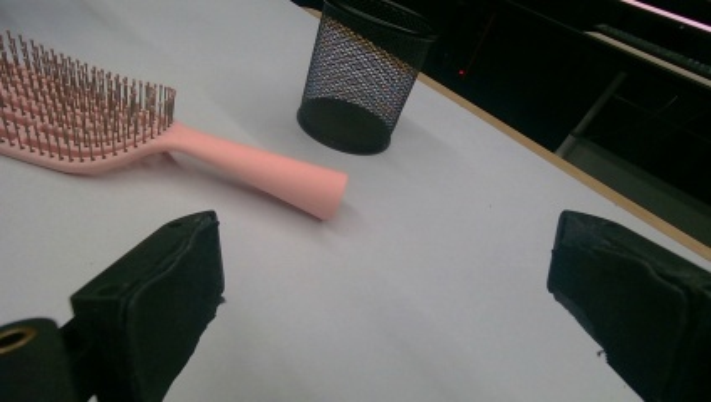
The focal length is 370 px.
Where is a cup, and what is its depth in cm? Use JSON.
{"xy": [376, 37], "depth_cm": 23.3}
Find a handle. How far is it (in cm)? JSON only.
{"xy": [302, 183], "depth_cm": 20.0}
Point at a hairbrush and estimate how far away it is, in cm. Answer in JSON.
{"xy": [88, 121], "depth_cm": 19.7}
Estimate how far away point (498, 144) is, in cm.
39.4
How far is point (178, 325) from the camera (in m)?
0.069
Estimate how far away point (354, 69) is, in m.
0.250
